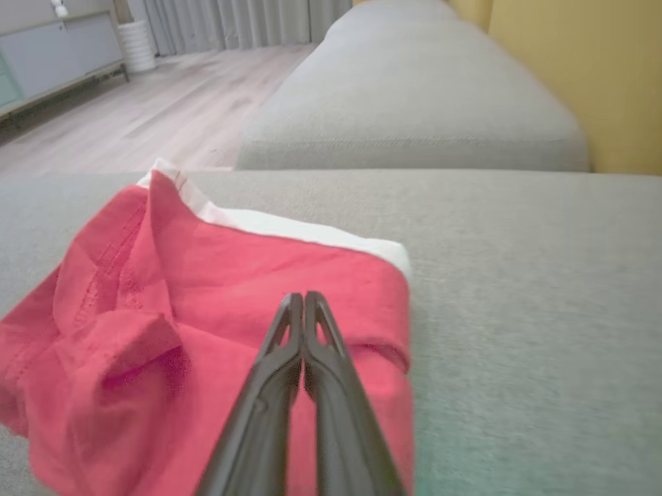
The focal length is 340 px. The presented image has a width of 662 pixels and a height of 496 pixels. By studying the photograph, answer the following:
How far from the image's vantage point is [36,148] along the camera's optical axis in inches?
66.13

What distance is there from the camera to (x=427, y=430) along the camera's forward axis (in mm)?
148

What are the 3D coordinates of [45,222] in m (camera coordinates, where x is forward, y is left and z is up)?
(0.312, 0.284, 0.027)

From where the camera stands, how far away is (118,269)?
140mm

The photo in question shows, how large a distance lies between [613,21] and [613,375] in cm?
61.9

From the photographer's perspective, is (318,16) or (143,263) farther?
(318,16)

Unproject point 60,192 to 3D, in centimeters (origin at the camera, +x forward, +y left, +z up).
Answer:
(37.2, 31.7, 6.6)

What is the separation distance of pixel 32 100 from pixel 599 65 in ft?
8.75

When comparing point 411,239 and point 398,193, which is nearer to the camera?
point 411,239

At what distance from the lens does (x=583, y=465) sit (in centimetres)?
13.8

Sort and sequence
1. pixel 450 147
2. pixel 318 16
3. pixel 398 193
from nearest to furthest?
1. pixel 398 193
2. pixel 450 147
3. pixel 318 16

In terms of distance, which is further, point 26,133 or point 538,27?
point 26,133

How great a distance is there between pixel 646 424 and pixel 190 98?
8.090 ft

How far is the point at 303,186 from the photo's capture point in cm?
33.4

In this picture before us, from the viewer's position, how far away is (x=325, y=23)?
3.33 metres

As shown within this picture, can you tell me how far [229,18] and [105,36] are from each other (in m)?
1.33

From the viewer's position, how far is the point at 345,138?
1.819 ft

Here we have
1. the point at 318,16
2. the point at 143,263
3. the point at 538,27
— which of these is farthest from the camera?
the point at 318,16

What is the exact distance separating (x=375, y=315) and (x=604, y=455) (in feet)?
0.36

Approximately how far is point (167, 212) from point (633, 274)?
10.92 inches

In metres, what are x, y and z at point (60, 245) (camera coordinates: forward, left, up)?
(0.274, 0.236, 0.003)

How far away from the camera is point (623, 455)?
140mm

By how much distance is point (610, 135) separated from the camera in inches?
20.77
